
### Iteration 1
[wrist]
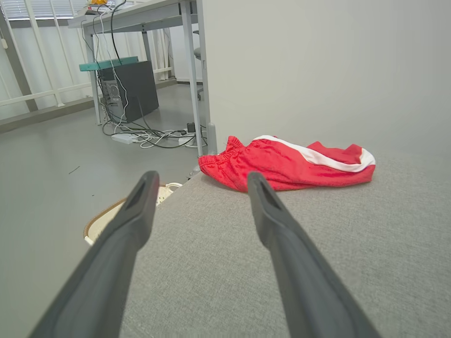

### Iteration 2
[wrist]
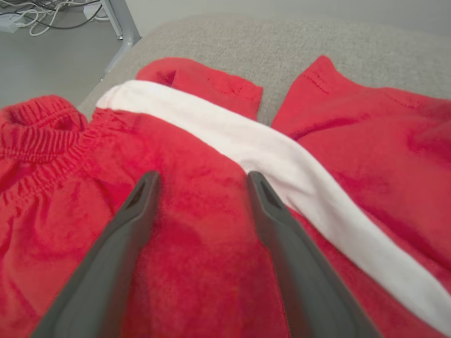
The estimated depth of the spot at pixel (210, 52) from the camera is 7.5 in.
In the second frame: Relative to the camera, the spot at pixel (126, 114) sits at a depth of 4.8 in.
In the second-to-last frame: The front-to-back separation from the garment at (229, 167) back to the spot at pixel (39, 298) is 11.3 in.
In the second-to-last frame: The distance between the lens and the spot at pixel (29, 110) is 89.3 in.
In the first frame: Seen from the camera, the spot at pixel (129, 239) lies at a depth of 2.8 in.
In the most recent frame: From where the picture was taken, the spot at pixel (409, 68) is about 5.9 in away.
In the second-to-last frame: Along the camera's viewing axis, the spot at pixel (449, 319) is 7.3 in out.
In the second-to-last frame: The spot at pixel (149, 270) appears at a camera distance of 9.8 in.
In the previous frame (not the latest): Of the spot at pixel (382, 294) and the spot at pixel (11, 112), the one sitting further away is the spot at pixel (11, 112).
